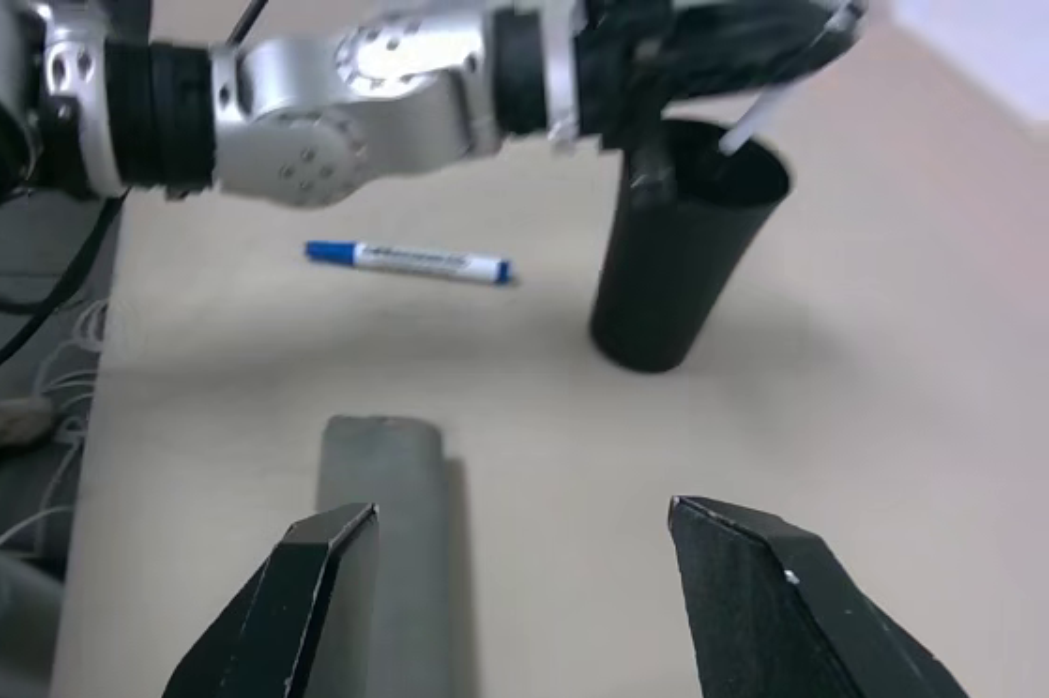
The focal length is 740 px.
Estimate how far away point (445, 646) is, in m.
0.269
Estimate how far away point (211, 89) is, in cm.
27.8
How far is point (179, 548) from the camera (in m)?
0.304
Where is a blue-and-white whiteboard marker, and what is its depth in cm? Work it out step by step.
Pixel: (462, 267)
Endpoints: (306, 248), (511, 272)
Span in the image = sqrt((511 - 306)^2 + (272 - 248)^2) = 206 px
Real span: about 11.7 cm
Depth = focal length * real span / span in the image = 740 * 11.7 / 206 = 42.0 cm
